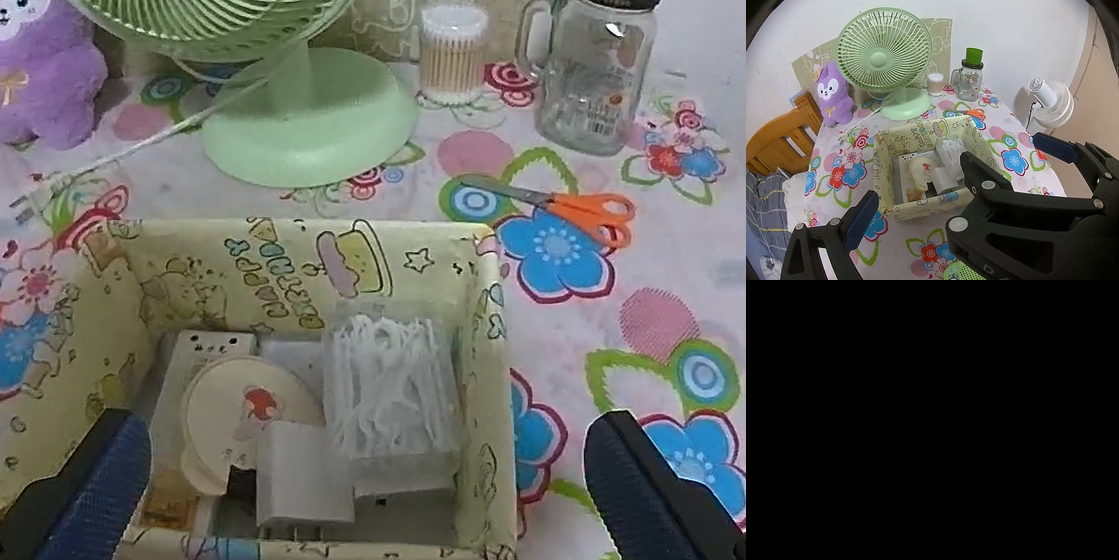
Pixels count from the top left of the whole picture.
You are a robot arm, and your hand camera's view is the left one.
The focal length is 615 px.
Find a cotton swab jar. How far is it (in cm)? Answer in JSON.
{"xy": [453, 54], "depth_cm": 47.3}
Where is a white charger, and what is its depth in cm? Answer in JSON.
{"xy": [306, 478], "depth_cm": 25.9}
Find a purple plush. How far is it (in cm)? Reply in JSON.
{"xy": [33, 39], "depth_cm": 44.3}
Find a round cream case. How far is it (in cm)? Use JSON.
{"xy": [247, 413], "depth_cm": 29.0}
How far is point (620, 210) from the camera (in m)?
0.42
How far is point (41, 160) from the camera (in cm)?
49.9
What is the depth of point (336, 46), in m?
0.57
